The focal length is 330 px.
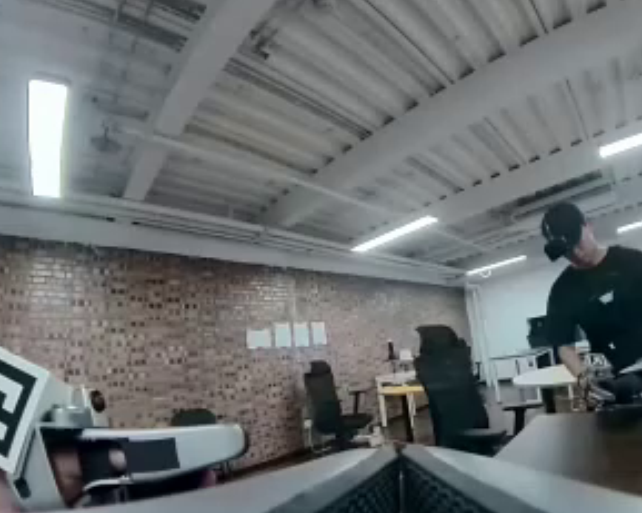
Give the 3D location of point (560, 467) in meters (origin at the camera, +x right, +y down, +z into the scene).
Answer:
(0.606, 0.557, 0.629)

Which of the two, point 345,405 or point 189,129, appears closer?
point 189,129

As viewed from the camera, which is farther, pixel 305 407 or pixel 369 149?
pixel 305 407

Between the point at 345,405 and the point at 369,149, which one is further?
the point at 345,405

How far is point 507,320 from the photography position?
546.5cm

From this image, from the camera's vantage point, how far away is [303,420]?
12.871ft

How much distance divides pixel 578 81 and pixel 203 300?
13.660 ft

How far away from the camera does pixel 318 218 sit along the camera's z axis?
4.491m

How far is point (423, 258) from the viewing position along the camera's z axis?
18.109ft

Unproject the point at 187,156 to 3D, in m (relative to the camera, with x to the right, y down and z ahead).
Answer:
(-1.236, -0.914, 3.052)

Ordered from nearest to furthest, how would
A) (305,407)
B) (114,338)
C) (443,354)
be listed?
(443,354) < (114,338) < (305,407)

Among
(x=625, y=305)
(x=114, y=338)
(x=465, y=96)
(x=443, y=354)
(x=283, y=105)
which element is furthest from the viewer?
(x=114, y=338)

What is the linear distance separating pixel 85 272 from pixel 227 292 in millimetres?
1493

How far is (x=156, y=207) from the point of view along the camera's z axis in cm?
308.7

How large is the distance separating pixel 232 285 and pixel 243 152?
5.143 ft

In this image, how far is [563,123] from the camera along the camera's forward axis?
8.512 feet

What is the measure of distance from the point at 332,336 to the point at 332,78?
3348 mm

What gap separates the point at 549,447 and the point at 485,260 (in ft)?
17.203

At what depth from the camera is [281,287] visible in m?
4.349

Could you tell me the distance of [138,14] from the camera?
163.4 centimetres

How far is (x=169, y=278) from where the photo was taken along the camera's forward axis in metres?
3.512

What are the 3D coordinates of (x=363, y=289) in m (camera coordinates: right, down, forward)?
(0.665, 0.530, 5.305)

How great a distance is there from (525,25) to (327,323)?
4035 mm
